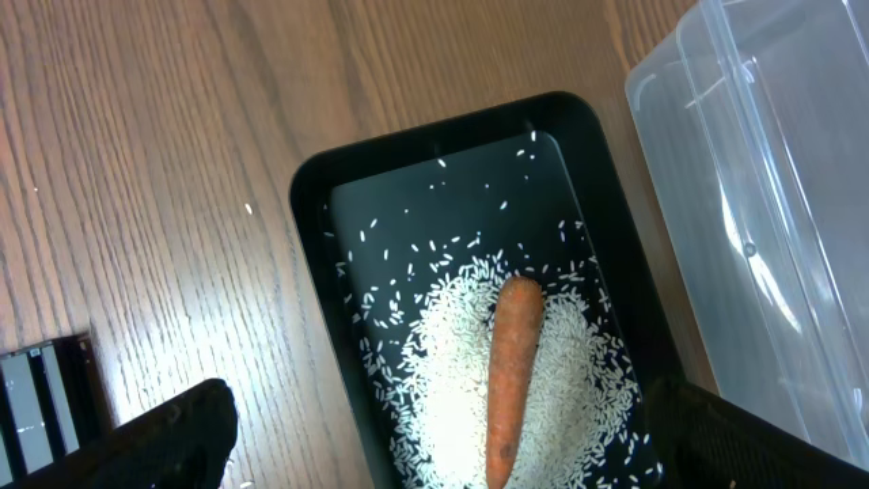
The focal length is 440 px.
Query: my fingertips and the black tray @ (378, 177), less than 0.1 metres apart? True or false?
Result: false
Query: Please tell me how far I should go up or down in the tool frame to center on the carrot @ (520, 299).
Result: down by 0.070 metres
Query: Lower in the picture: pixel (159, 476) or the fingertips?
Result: pixel (159, 476)
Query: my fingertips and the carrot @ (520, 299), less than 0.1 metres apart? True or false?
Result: false
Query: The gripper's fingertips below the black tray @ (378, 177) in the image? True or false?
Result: true
